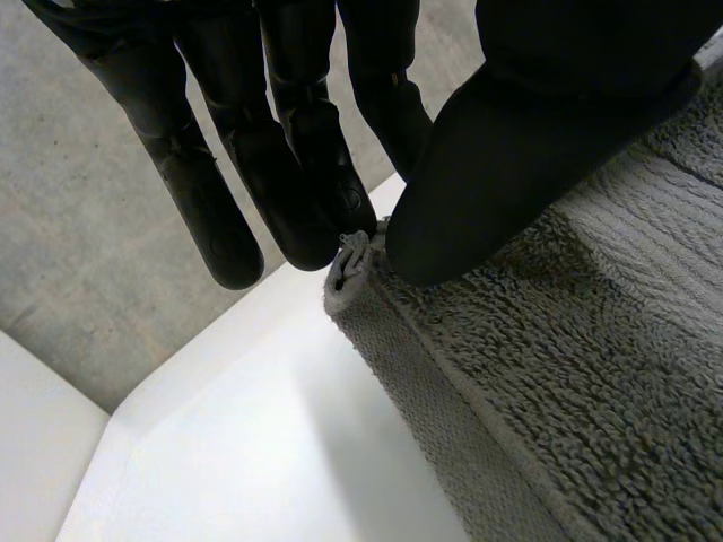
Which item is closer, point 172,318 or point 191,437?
point 191,437

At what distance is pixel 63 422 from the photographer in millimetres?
431

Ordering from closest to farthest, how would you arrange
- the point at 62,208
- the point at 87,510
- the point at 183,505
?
the point at 183,505
the point at 87,510
the point at 62,208

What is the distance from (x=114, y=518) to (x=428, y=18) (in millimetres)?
568

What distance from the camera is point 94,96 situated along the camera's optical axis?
0.440 meters

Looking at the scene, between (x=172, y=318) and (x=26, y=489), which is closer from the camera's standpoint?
(x=26, y=489)

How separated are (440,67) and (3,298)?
549mm

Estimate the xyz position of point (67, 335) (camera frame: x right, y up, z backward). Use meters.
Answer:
(-0.327, -0.068, -0.487)

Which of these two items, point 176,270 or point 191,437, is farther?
point 176,270

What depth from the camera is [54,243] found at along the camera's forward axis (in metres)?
0.462

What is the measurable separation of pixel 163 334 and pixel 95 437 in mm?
124

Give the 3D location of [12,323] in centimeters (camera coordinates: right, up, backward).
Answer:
(-37.3, -5.2, -46.9)

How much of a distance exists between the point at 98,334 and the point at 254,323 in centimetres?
20.9

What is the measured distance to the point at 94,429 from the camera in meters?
0.460

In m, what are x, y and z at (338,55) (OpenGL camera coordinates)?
(-0.027, 0.246, -0.495)

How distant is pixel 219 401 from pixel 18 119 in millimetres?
349

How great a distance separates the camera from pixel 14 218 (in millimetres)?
446

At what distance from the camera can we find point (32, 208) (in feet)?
1.471

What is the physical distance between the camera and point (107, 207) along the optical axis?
1.534ft

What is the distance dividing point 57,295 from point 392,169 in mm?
402

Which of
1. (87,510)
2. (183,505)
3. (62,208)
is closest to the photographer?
(183,505)

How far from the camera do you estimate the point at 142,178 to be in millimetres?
471

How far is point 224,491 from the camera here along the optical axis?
0.236 metres
